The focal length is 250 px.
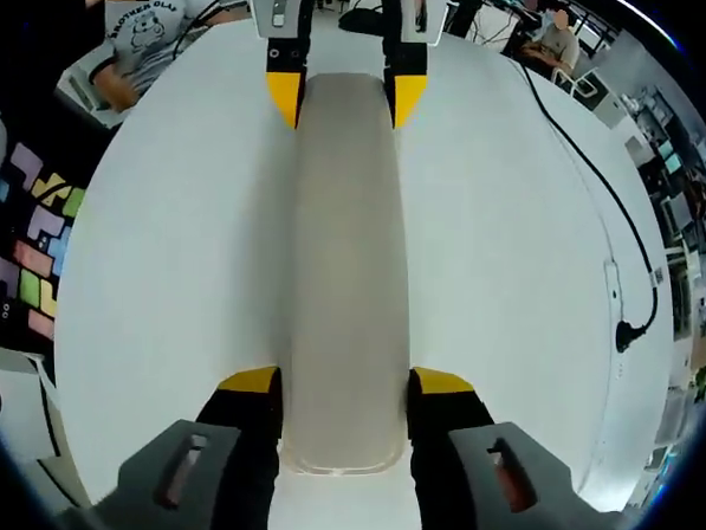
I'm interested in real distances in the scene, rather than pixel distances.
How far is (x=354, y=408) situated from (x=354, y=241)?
0.223 ft

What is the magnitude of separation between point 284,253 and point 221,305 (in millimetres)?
48

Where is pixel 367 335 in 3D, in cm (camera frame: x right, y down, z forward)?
(0.6, 2.8, 9.6)

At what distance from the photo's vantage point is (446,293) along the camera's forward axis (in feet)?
0.47

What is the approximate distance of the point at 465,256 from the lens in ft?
0.50

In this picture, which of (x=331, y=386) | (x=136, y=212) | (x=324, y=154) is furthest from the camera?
(x=136, y=212)

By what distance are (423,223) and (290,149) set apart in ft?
0.35

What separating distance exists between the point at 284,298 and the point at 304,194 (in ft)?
0.19

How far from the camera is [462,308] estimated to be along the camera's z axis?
14.3 cm

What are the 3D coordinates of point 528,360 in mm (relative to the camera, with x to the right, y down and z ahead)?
(126, 69, 137)

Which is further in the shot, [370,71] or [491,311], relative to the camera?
[370,71]

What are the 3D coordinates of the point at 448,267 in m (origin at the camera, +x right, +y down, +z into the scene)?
(0.060, 0.002, 0.149)

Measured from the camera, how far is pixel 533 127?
219mm

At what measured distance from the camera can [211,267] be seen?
0.13 meters

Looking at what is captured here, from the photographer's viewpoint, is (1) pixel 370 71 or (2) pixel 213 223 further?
(1) pixel 370 71

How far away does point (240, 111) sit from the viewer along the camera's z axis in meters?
0.17

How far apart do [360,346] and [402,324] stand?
20 mm

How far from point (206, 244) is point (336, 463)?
13.9cm

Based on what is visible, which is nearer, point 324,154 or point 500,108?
point 324,154

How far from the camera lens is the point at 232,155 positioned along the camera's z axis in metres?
0.16

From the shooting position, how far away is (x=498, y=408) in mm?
126

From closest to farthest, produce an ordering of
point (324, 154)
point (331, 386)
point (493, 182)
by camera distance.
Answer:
point (331, 386)
point (324, 154)
point (493, 182)

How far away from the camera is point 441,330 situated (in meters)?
0.14
